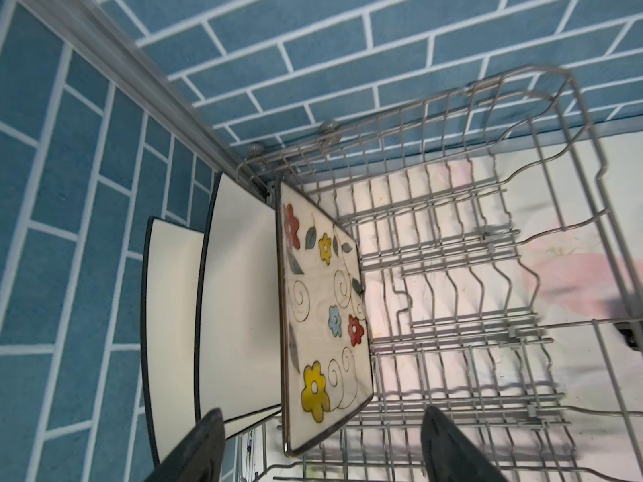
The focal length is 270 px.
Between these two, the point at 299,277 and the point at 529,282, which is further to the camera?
the point at 529,282

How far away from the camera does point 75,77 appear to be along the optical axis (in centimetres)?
26.3

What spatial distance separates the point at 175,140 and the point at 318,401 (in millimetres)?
356

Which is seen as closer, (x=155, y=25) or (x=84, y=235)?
(x=84, y=235)

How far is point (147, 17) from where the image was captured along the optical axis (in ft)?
0.900

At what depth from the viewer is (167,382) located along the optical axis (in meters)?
0.226

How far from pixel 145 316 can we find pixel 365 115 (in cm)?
35.0

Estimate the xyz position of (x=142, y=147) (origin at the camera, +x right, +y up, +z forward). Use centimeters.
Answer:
(-21.1, 10.2, 32.6)

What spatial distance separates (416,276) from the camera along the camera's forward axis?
1.278ft

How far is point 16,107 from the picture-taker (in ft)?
0.729

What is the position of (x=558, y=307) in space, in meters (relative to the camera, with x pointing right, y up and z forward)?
(0.297, -0.079, 0.332)

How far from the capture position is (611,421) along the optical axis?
0.948 ft

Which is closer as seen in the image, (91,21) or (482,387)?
(91,21)

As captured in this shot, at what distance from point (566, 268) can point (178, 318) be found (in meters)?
0.457

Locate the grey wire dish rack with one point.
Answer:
(468,292)

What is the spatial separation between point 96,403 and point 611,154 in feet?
2.147

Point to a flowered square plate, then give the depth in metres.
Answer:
(321, 313), 0.275 metres

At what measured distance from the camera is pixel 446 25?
283mm

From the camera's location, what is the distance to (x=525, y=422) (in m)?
0.307
